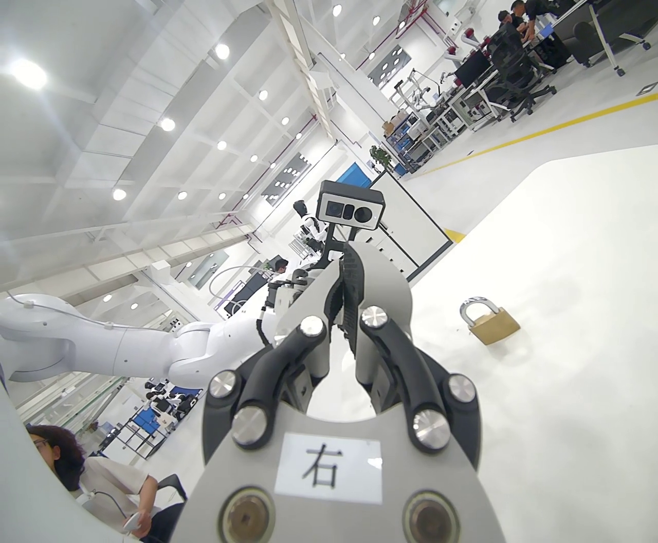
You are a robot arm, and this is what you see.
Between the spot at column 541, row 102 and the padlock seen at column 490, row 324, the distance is 419 centimetres.
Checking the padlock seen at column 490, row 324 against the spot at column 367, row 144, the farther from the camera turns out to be the spot at column 367, row 144.
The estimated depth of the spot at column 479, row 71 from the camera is 354 centimetres.
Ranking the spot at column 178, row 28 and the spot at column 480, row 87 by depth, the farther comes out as the spot at column 480, row 87.
